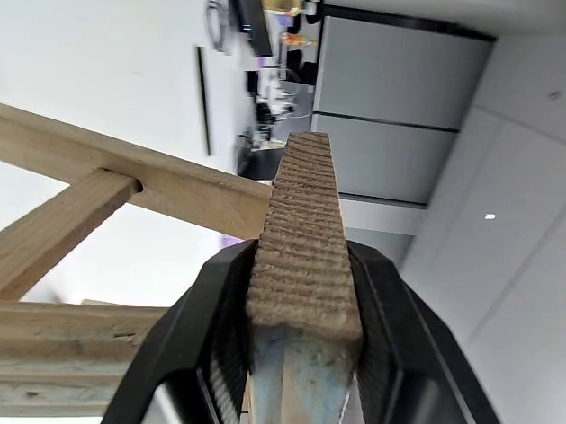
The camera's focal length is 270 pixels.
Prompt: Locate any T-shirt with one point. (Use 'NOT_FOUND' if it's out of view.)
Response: NOT_FOUND

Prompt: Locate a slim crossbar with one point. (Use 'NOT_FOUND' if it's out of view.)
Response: (57, 235)

